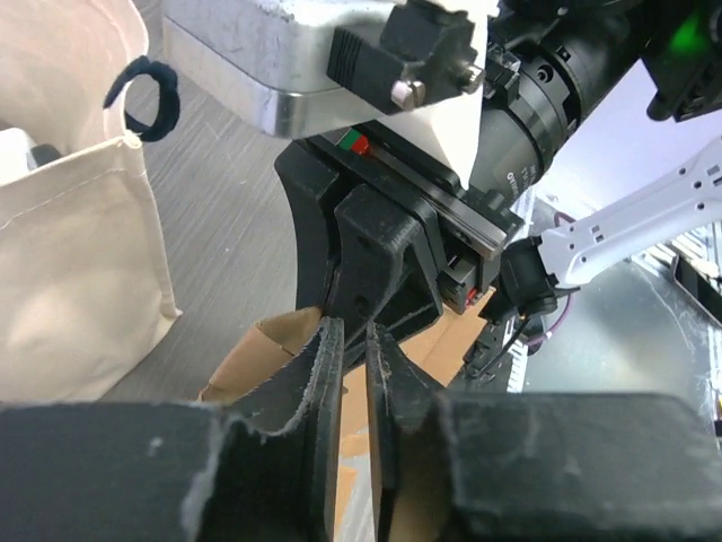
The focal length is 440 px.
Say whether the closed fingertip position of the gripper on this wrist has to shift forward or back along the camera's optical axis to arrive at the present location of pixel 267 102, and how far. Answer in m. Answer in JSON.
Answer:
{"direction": "back", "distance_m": 0.071}

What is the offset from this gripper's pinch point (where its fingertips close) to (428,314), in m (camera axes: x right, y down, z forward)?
(0.031, -0.001, 0.039)

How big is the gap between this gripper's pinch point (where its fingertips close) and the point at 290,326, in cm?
2.1

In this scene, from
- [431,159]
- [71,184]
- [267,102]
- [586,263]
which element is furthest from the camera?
[586,263]

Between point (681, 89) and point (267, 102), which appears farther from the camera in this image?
point (681, 89)

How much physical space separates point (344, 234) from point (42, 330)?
0.27 metres

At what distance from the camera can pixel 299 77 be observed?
0.07m

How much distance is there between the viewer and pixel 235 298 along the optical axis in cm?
48.6

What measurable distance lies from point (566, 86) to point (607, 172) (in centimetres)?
72.8

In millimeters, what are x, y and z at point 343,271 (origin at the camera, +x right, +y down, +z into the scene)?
(-6, -1, 148)

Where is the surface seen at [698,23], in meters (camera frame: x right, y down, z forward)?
(0.112, -0.083, 0.146)

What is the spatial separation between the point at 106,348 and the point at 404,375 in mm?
336

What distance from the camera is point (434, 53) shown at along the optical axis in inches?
2.84

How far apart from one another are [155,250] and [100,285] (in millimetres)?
45

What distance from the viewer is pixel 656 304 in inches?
30.80

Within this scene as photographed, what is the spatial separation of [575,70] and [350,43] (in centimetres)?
11.3

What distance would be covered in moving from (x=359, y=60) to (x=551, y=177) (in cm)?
80.9

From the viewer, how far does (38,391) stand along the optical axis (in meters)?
0.32

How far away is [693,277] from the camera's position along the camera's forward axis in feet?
2.75

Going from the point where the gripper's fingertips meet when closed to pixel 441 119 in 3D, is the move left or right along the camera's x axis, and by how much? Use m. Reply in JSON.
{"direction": "right", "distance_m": 0.022}

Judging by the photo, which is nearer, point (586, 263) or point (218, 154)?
point (586, 263)

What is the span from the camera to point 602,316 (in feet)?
2.34

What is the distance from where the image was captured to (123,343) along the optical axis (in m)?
0.37

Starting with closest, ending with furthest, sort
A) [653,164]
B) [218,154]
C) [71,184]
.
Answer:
[71,184] < [218,154] < [653,164]

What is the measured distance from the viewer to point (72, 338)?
316 mm

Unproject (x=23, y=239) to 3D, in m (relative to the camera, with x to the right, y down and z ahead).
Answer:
(-0.179, -0.018, 0.232)

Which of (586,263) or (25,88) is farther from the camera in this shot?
(586,263)
